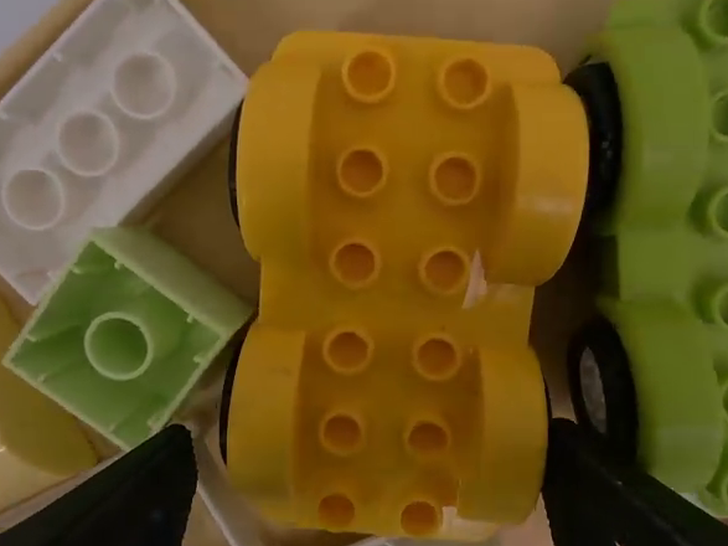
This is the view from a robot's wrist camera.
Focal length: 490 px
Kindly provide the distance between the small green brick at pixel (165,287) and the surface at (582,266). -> 3.4 inches
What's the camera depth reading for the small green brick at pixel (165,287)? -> 3.6 inches
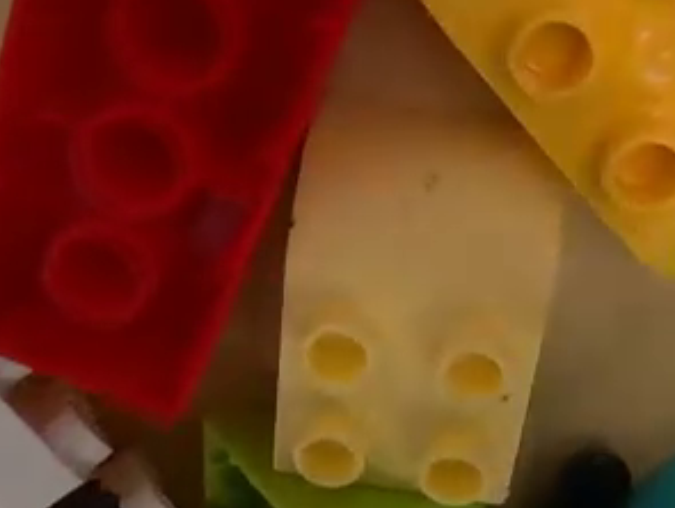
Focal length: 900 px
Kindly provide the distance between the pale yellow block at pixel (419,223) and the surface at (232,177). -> 0.9 inches
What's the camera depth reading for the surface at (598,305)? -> 5.0 inches
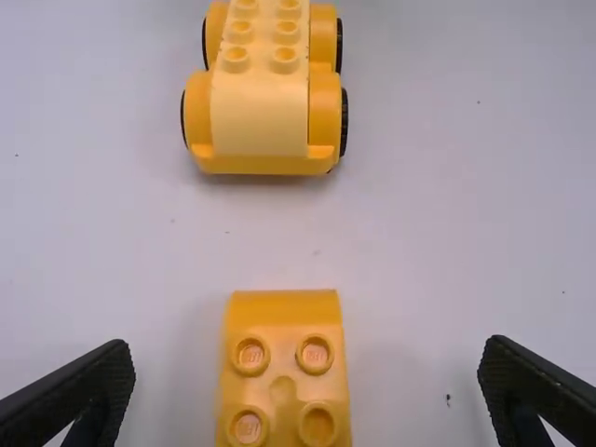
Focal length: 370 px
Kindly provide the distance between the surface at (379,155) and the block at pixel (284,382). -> 4.1 inches
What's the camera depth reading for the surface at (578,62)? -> 7.5 inches
